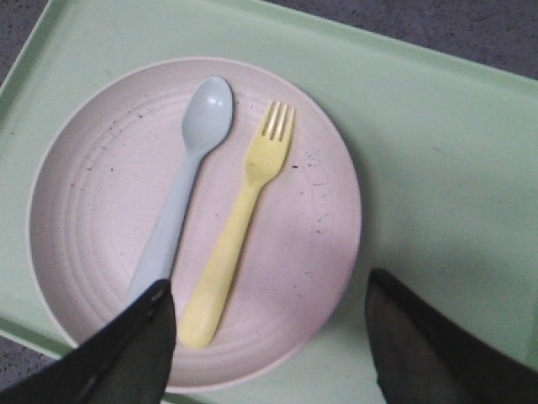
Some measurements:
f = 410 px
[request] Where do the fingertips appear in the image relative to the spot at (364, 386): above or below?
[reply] above
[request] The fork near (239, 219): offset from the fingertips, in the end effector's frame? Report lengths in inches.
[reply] 0.8 in to the left; 1.4 in down; 5.5 in forward
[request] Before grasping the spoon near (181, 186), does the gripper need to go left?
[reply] yes
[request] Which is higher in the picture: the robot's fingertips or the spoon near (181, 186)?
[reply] the spoon near (181, 186)
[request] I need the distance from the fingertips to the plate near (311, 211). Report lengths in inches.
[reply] ~5.9 in
